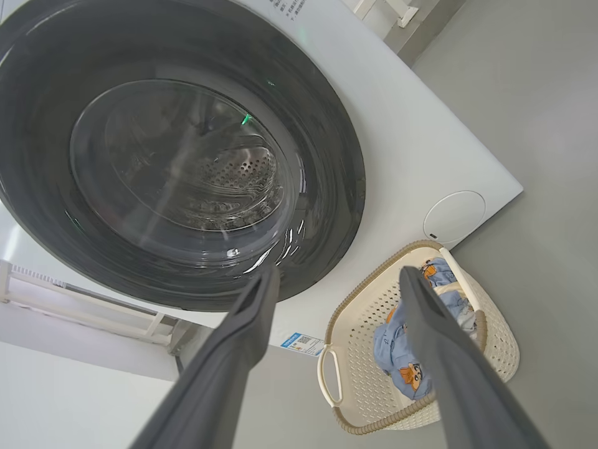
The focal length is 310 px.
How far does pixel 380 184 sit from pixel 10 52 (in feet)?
1.451

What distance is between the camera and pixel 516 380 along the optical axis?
389 millimetres

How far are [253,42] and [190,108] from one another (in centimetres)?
14.3

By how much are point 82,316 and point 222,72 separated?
1.958 m

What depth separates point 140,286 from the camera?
536 millimetres

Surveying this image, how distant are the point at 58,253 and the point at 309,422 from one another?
60.5cm

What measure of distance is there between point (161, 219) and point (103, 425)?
142.4cm

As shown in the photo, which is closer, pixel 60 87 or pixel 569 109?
pixel 60 87

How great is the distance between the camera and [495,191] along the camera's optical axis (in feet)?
1.549

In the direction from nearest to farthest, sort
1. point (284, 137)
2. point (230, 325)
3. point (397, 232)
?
point (230, 325), point (284, 137), point (397, 232)

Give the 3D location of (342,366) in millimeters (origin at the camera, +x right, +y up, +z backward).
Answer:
(77, -248, -537)

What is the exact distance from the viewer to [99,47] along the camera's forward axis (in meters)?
0.323

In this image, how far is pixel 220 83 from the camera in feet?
1.170

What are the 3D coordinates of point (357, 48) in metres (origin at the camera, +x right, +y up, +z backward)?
(0.066, 0.199, -0.344)

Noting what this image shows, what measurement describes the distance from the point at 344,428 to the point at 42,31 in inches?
22.99

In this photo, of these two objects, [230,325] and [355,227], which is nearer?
[230,325]

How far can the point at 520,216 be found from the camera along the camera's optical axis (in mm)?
481

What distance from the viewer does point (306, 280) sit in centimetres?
52.9

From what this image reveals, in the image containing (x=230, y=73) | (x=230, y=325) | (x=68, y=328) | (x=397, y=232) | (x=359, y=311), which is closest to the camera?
(x=230, y=325)

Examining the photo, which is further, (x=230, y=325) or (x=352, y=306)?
(x=352, y=306)

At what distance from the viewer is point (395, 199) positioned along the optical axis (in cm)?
47.4

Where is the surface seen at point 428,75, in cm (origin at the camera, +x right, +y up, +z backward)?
(40.0, 46.1, -92.5)

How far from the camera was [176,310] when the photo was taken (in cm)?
59.6
